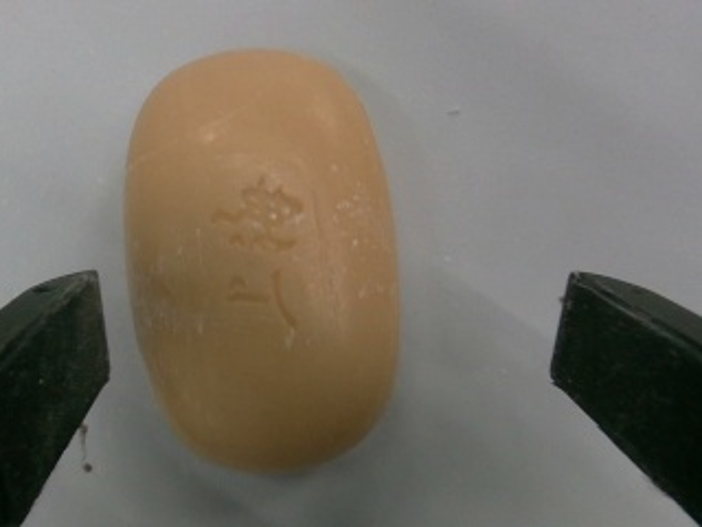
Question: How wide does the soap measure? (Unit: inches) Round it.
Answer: Looks like 2 inches.

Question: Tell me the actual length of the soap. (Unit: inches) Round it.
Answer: Probably 3 inches.

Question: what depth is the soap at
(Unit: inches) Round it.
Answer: It's 4 inches away.

